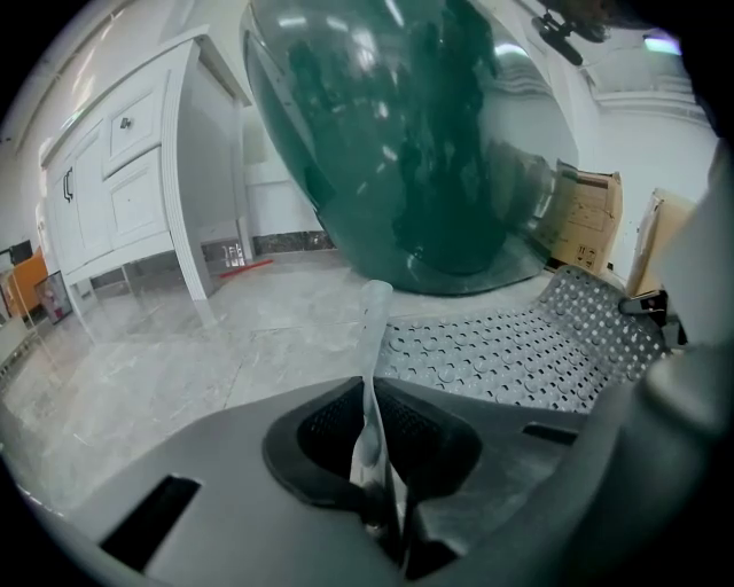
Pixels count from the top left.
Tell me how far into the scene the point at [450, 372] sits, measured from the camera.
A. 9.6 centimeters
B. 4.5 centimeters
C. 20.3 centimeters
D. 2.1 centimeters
C
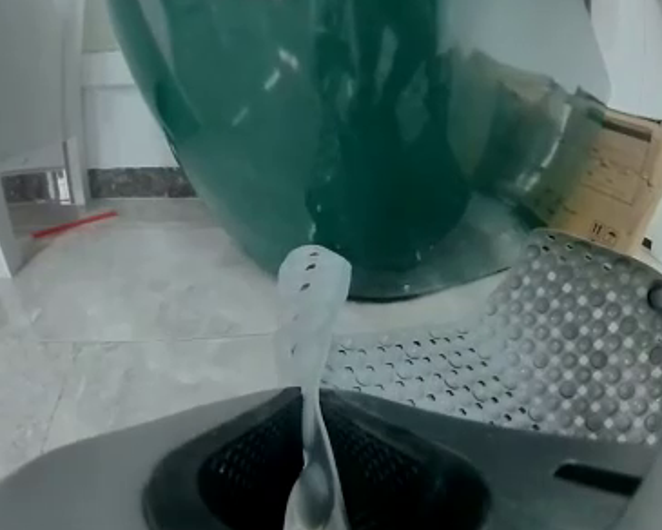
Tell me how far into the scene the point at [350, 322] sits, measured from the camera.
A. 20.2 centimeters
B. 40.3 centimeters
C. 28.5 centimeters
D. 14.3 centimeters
B
